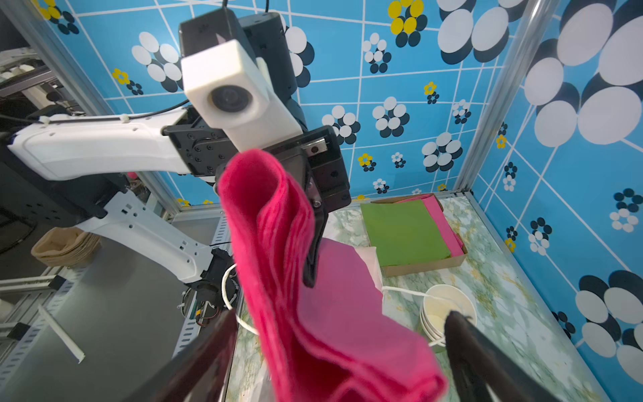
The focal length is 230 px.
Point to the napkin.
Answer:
[278,260]

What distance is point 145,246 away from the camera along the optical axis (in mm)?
380

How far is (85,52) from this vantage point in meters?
0.504

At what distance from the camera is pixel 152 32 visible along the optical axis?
1.605 feet

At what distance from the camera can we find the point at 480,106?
646 millimetres

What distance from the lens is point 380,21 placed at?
0.498 m

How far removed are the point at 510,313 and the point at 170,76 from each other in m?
0.964

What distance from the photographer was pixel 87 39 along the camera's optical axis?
489 millimetres

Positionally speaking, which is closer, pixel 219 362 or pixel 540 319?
pixel 219 362

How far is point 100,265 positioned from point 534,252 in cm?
116.9

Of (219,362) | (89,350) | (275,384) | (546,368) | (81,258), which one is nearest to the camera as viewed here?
(275,384)

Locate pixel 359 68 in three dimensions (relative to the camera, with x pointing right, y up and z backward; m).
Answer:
(0.063, 0.295, -0.556)

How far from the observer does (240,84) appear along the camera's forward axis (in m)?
0.119

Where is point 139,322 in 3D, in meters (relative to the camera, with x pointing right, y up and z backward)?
(-0.460, -0.276, -0.529)

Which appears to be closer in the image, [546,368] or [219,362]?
[219,362]

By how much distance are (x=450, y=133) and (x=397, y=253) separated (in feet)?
1.302

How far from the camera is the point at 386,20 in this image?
496mm

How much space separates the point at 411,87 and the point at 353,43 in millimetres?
188
